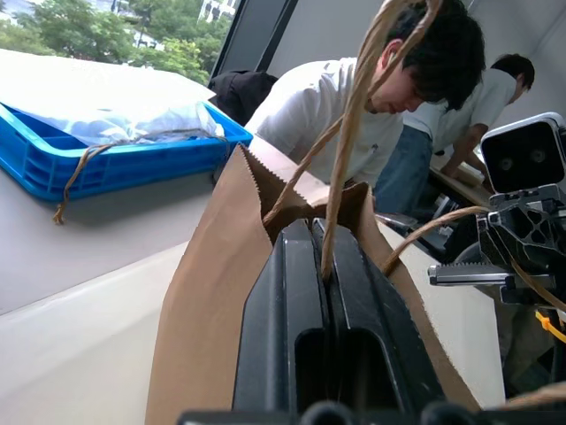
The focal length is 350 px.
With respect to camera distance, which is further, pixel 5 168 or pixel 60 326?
pixel 5 168

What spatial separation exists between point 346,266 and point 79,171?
30.1 cm

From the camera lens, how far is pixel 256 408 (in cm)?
5.8

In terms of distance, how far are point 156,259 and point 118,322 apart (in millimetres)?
81

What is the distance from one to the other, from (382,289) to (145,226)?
330mm

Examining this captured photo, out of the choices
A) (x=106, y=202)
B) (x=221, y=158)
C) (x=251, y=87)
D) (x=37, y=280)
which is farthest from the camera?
(x=251, y=87)

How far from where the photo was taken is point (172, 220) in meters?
0.385

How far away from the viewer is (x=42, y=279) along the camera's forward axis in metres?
0.251

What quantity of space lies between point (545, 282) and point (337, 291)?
6.01 inches

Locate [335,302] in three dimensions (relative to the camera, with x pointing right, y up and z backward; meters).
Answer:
(0.010, -0.017, -0.064)

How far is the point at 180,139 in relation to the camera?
18.07 inches

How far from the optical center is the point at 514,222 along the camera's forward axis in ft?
0.563

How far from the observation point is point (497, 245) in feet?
0.565

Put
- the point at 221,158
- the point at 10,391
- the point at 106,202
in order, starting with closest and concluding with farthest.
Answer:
the point at 10,391
the point at 106,202
the point at 221,158

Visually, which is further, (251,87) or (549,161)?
(251,87)

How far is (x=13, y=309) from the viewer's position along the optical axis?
0.732 ft

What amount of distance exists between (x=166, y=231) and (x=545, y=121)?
0.329 m

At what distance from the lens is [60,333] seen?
22.5 centimetres

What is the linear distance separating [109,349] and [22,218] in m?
0.146

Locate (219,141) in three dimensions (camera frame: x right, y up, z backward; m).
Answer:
(-0.090, 0.101, -0.494)

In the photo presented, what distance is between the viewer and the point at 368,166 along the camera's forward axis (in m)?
0.977

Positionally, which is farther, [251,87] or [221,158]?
[251,87]

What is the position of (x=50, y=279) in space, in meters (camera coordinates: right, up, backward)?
(-0.173, -0.050, -0.255)
